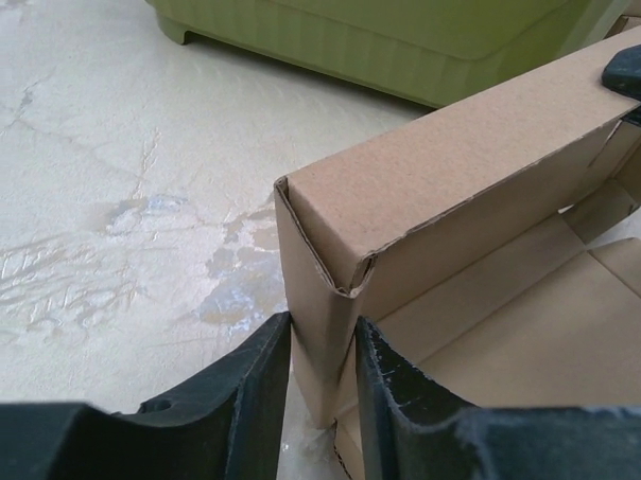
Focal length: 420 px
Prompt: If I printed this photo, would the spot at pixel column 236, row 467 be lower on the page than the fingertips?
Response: yes

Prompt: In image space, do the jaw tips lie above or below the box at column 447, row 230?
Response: below

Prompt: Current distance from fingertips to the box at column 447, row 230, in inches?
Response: 2.7 inches

